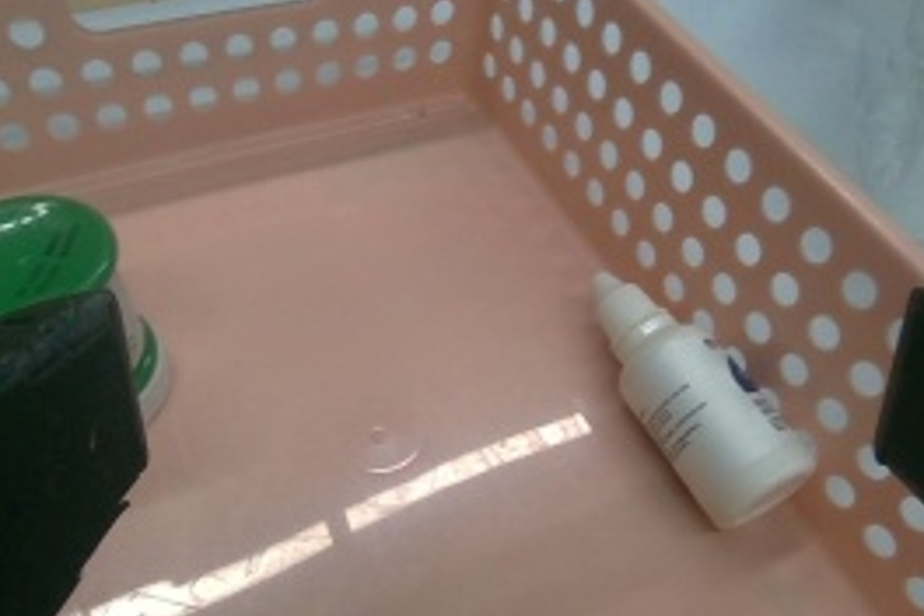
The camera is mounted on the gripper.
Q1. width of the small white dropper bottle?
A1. approximately 0.029 m

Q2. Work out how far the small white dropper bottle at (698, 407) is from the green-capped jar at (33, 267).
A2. approximately 0.164 m

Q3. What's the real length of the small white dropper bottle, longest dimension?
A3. approximately 0.080 m

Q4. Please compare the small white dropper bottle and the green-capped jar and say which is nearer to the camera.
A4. the green-capped jar

